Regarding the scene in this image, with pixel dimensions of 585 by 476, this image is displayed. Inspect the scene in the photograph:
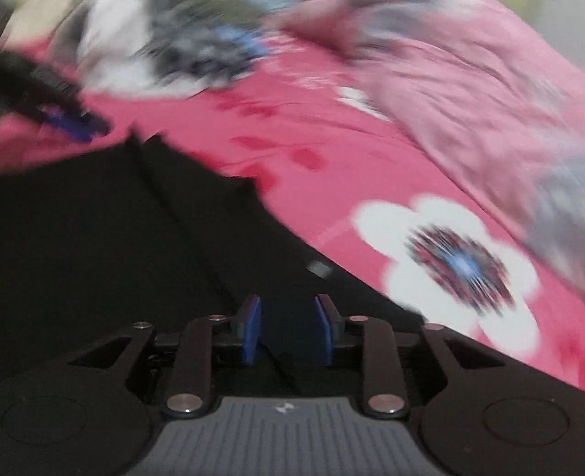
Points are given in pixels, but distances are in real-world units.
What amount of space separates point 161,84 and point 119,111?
0.353ft

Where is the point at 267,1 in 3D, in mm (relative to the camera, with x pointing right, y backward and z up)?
(-86, -1004, 835)

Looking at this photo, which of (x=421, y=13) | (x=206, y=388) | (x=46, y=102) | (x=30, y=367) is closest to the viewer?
(x=206, y=388)

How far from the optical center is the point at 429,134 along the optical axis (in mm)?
525

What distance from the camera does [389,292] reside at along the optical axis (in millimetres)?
277

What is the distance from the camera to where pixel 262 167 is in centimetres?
36.9

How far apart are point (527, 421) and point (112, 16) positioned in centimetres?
60.4

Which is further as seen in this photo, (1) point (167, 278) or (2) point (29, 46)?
(2) point (29, 46)

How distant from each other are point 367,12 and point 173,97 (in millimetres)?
639

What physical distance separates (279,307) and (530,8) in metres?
2.267

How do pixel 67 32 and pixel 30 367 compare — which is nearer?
pixel 30 367

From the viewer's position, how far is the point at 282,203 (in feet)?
1.091

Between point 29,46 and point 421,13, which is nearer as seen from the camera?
point 29,46

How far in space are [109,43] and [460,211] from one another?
0.561 meters

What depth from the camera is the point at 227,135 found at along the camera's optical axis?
0.404 metres

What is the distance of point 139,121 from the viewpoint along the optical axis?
1.221 ft

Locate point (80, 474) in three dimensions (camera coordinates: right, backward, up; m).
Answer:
(-0.030, -0.033, -0.035)

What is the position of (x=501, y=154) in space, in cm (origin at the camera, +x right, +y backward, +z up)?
(31.2, -43.1, 12.0)

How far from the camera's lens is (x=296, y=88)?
0.577 metres

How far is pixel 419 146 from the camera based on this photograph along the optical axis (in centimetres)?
52.4

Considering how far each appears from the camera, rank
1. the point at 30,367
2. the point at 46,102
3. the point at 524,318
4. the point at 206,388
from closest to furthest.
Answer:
the point at 206,388 → the point at 30,367 → the point at 46,102 → the point at 524,318

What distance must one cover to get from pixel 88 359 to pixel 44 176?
0.271 metres

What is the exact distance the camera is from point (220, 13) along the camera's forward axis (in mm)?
840
